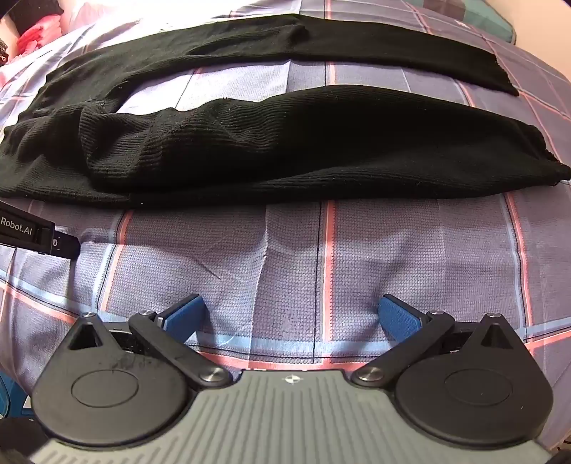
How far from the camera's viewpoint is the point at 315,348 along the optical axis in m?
0.136

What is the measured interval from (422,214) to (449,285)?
51mm

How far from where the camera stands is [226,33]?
298mm

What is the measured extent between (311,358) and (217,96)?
242 millimetres

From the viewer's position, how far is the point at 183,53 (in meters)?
0.277

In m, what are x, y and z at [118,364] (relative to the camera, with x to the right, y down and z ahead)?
(-0.045, 0.034, 0.052)

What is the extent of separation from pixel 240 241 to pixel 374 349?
0.103 meters

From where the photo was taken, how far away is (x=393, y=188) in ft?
0.532

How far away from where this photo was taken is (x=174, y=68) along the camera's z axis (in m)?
0.268

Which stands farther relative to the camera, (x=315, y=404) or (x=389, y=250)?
(x=389, y=250)

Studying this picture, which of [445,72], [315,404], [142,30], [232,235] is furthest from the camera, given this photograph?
[142,30]

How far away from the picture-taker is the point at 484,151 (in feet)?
0.617

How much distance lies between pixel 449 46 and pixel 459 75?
0.083 metres

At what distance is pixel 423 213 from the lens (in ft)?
0.548

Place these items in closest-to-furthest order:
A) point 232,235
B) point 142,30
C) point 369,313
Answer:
point 369,313
point 232,235
point 142,30

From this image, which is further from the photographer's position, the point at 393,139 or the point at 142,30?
the point at 142,30

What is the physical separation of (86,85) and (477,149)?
526 millimetres

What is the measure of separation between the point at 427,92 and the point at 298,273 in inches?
9.35

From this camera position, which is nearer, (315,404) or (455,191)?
(315,404)

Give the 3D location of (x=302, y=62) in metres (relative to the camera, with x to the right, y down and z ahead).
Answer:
(0.012, -0.187, 0.255)

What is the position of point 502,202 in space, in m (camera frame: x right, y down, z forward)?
(0.178, -0.025, 0.174)

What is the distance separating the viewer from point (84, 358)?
5.0 cm

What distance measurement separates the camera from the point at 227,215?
0.565 feet
